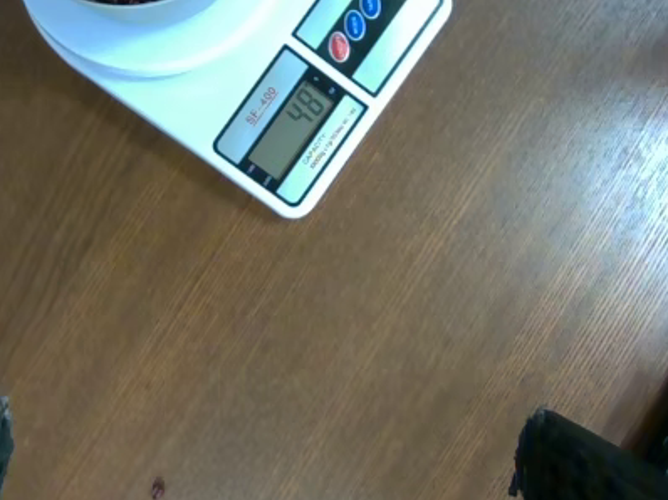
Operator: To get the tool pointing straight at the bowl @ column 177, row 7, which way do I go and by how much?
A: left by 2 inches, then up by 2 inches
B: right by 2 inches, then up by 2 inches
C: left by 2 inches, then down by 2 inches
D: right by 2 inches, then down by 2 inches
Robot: A
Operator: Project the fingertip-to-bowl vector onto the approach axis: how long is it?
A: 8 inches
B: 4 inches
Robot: A
